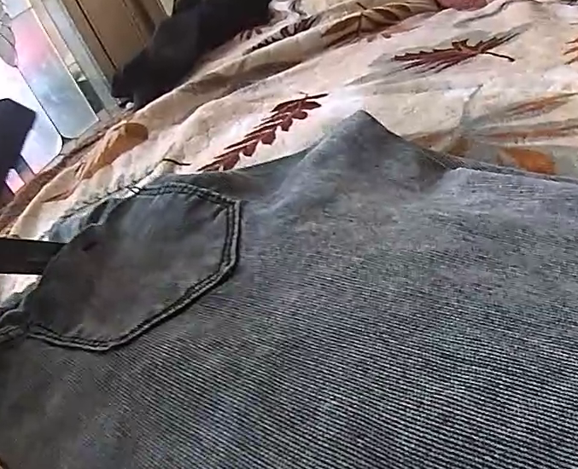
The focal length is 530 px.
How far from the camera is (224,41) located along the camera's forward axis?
2.864 ft

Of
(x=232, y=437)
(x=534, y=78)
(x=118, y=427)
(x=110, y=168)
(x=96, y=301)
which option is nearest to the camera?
(x=232, y=437)

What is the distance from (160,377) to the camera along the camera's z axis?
17.9 cm

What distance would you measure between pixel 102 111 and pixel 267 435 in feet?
4.246

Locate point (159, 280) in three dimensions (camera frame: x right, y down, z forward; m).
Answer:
(-0.058, 0.018, 0.229)

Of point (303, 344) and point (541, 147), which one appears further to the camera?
point (541, 147)

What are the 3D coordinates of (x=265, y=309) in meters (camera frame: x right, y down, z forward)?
(-0.008, 0.026, 0.185)

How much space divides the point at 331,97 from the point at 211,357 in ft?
1.016

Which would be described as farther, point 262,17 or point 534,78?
point 262,17

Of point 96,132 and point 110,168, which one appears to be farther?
point 96,132

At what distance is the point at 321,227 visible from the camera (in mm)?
212

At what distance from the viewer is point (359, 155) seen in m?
0.247

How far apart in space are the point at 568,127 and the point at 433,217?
12.3cm

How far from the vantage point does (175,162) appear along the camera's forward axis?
468mm

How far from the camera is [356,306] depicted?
0.552ft

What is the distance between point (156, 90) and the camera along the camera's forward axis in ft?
2.731

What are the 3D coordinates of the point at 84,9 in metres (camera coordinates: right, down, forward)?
(-0.546, -0.603, 1.201)

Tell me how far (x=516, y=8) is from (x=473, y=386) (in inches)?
19.33

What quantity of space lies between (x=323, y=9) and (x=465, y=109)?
483 mm

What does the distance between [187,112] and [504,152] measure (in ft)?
1.425

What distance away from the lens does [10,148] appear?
264mm

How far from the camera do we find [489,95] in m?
0.320

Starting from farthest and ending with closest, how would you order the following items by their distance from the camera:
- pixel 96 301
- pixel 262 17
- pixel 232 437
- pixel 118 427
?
pixel 262 17 → pixel 96 301 → pixel 118 427 → pixel 232 437
